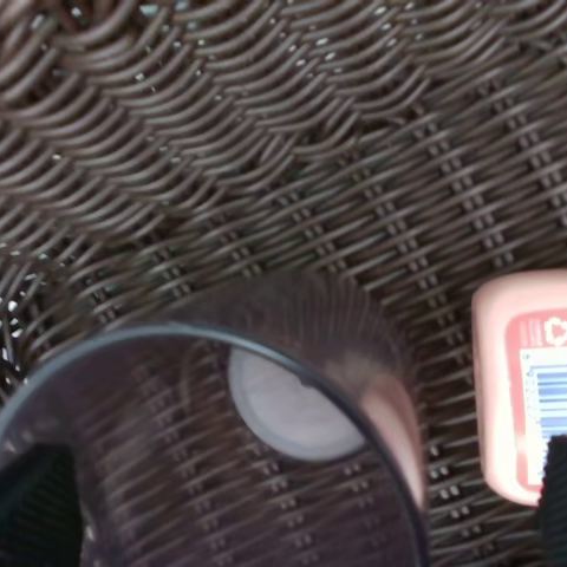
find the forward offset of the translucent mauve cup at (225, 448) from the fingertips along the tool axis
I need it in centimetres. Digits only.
7.1
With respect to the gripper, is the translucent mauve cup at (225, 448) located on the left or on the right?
left
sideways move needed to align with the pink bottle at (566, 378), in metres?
right by 0.058
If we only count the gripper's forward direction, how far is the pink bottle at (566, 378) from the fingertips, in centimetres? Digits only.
3.6
